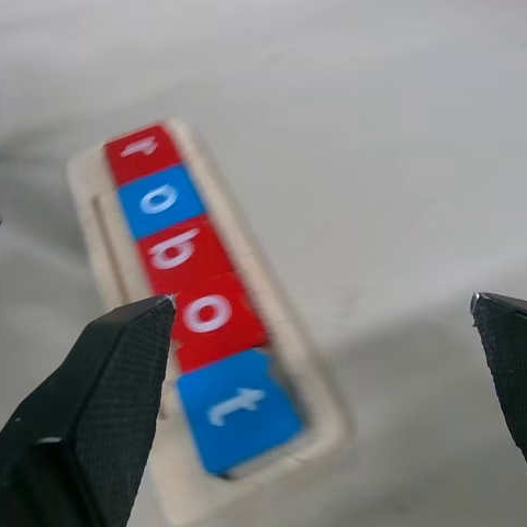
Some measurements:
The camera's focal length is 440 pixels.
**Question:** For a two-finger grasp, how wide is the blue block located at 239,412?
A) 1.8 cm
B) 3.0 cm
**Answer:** B

